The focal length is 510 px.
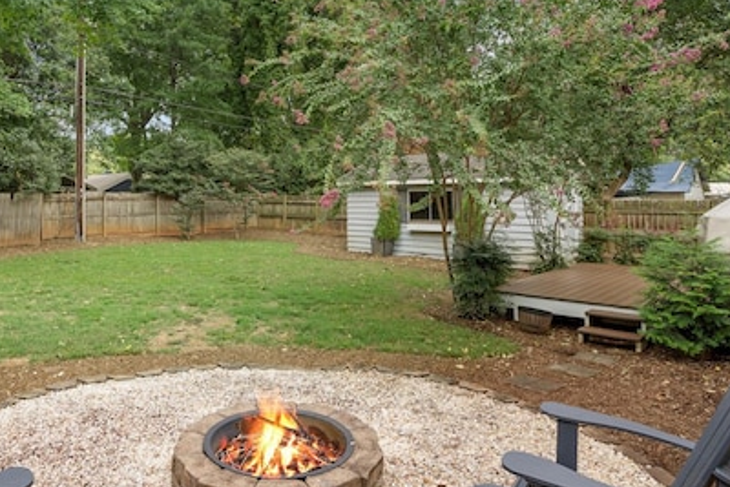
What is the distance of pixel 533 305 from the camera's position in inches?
266

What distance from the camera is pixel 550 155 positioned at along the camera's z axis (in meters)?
5.24

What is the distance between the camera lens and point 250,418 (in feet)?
9.33

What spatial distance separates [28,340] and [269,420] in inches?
145

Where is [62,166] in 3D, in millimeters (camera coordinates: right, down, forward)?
(-9896, -2500, 15079)

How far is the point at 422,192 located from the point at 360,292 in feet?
17.1

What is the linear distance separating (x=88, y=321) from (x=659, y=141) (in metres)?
6.83

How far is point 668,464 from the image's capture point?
351 cm

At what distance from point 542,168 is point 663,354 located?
7.32 feet

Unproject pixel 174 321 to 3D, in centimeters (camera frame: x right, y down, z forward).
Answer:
(-236, 96, 600)

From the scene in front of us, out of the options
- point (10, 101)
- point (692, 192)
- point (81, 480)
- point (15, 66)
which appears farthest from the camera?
point (692, 192)

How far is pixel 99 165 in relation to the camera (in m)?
32.1

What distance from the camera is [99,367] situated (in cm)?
440

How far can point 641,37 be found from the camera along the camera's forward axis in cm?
530

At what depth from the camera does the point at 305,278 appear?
933 cm

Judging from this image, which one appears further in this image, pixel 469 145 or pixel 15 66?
pixel 15 66

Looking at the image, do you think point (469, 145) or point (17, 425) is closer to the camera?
point (17, 425)

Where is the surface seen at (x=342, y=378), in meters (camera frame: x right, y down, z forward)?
(-0.24, 1.17, 4.54)

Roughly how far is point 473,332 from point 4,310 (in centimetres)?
587

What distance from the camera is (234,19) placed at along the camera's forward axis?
21.0 m

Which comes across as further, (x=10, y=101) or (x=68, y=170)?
(x=68, y=170)

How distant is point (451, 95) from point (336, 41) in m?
1.65

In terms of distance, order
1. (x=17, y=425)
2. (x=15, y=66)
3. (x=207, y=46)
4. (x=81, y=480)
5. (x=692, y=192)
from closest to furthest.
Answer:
(x=81, y=480)
(x=17, y=425)
(x=15, y=66)
(x=207, y=46)
(x=692, y=192)
